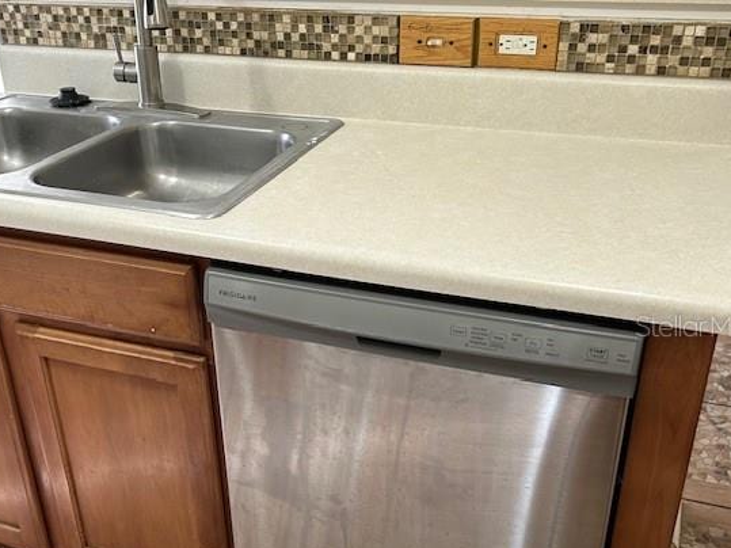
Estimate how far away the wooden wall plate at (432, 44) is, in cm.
151.0
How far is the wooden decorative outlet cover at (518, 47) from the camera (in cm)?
146.1
